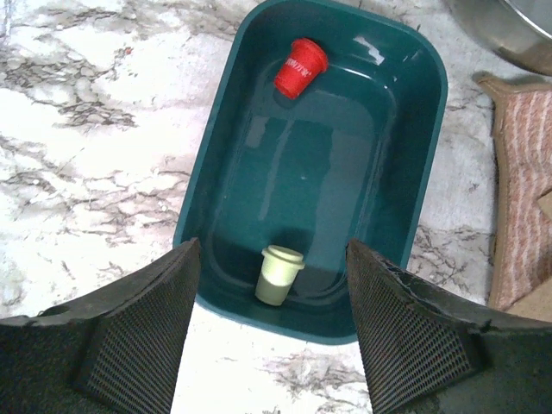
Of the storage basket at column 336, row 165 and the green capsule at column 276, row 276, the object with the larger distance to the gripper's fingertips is the storage basket.
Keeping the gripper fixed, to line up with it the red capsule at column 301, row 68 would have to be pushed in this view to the left.
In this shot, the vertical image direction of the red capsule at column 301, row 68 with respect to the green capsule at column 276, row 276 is up.
